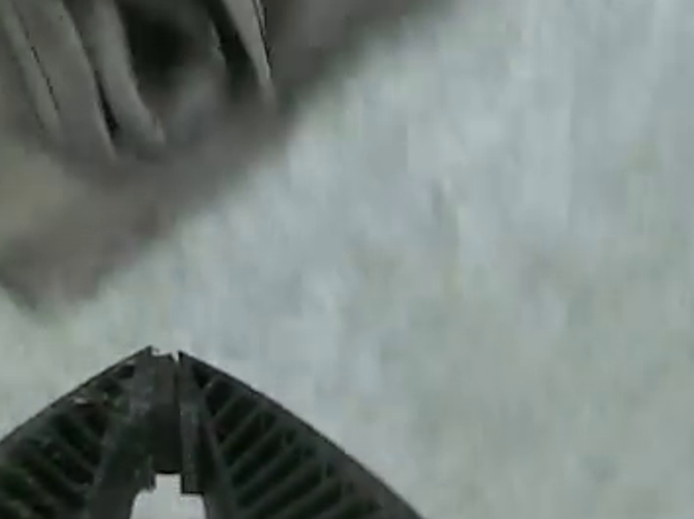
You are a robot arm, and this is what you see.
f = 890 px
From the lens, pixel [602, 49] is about 24.4 centimeters away.
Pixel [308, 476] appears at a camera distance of 10.6 centimeters.
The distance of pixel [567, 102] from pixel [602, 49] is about 1.6 centimeters.
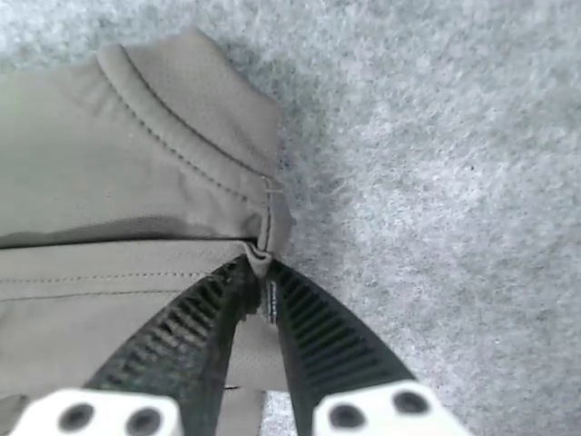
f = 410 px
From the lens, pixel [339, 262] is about 15.2 centimeters away.
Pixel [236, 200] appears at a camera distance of 13.3 centimeters.
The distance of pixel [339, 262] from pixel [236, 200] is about 4.6 centimeters.
